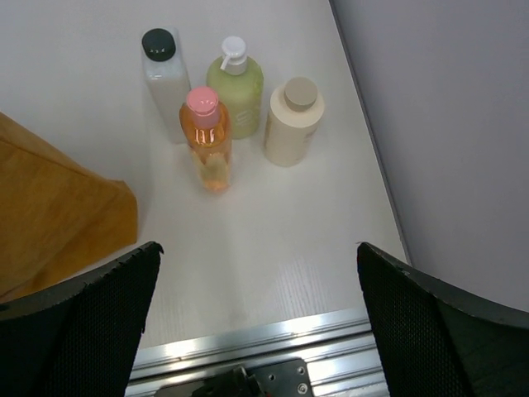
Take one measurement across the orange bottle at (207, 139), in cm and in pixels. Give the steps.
True span ≈ 4.7 cm
Edges: (189, 145), (230, 132)
Apparent span = √((230 − 189)² + (145 − 132)²) = 43 px
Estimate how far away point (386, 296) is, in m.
0.11
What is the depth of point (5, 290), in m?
0.30
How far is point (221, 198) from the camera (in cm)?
49.7
